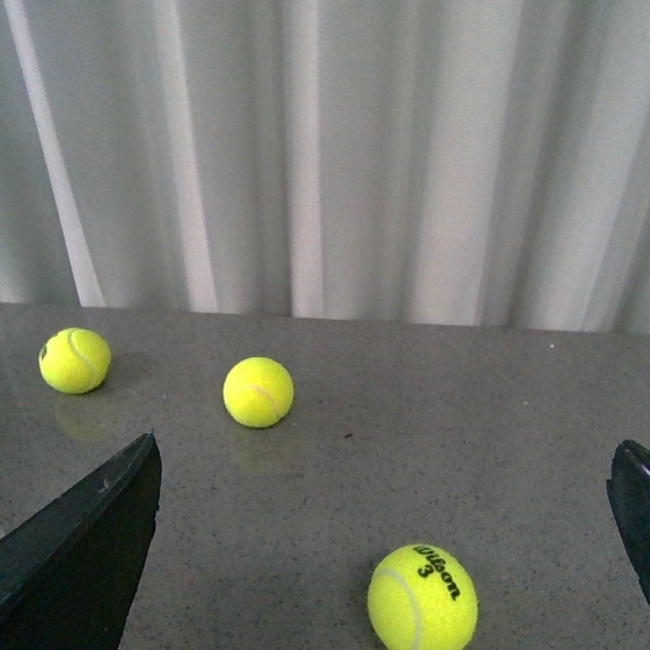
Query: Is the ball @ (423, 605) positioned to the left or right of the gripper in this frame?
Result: To grasp the ball @ (423, 605), the jaws have to slide right.
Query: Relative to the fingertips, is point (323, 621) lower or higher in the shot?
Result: Point (323, 621) is lower in the shot.
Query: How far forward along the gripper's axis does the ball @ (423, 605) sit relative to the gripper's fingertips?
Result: Looking down the gripper's axis, the fingertips are behind the ball @ (423, 605) by 11.6 centimetres.
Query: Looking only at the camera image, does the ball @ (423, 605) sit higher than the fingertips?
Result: No.
